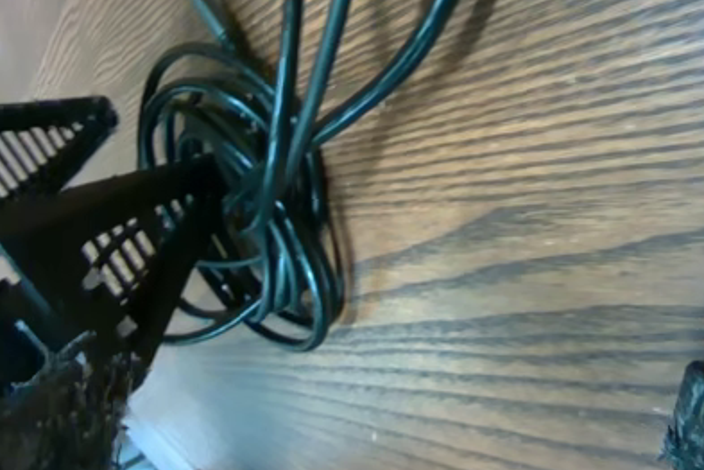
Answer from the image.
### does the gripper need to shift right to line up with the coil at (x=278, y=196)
Nope.

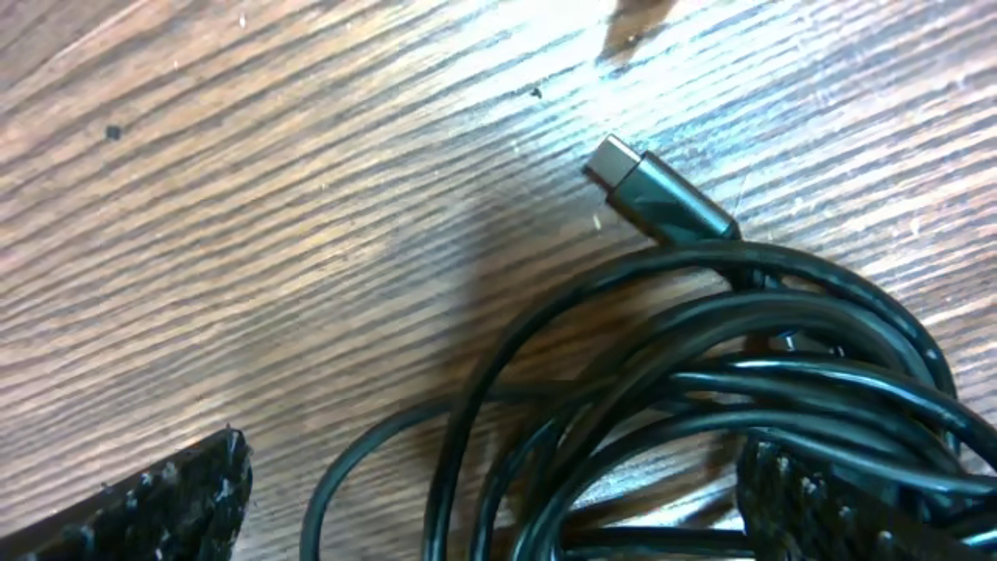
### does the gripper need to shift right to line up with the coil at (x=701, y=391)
Yep.

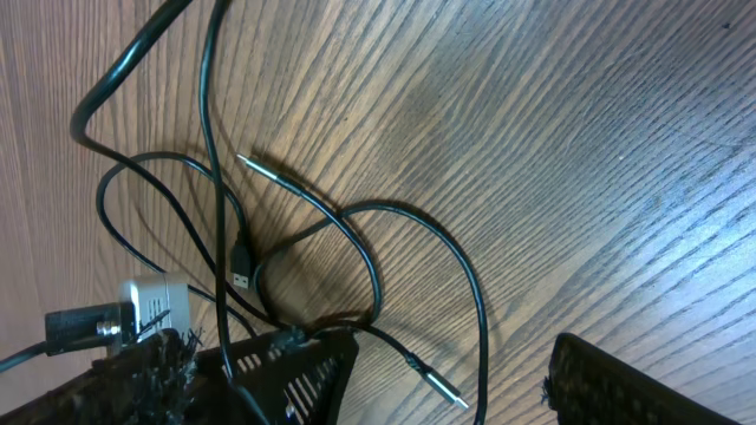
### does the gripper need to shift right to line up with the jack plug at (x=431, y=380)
Yep.

